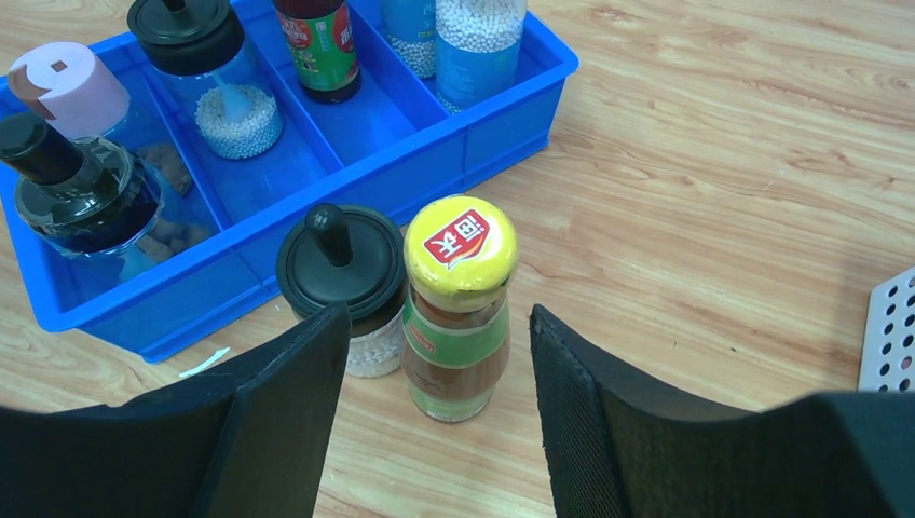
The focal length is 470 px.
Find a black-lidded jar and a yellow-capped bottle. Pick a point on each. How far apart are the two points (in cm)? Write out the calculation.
Black-lidded jar: pixel (341, 264), depth ≈ 21.1 cm
Yellow-capped bottle: pixel (462, 242), depth ≈ 12.9 cm
Difference across the image ≈ 5.4 cm
Depth difference = 21.1 - 12.9 = 8.2 cm
Distance = sqrt(difference across the image^2 + depth difference^2) = sqrt(5.4^2 + 8.2^2) = 9.8 cm
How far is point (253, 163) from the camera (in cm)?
36.8
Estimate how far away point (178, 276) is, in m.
0.241
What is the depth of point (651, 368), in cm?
30.6
